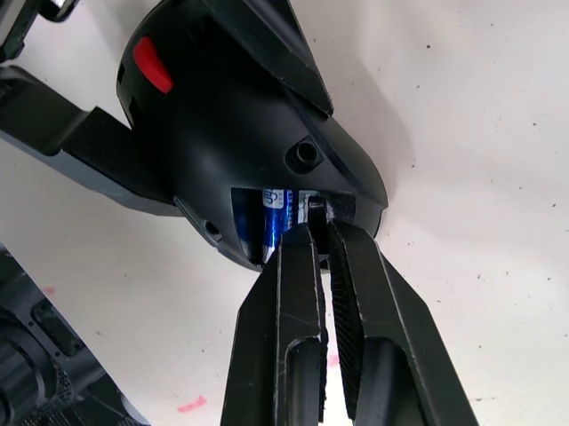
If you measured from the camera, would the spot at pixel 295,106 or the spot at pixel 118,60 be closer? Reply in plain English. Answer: The spot at pixel 295,106 sits closer.
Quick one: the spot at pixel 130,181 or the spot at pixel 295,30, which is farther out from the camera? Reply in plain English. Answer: It would be the spot at pixel 130,181.
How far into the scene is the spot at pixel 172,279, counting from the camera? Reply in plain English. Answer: About 15.5 centimetres.
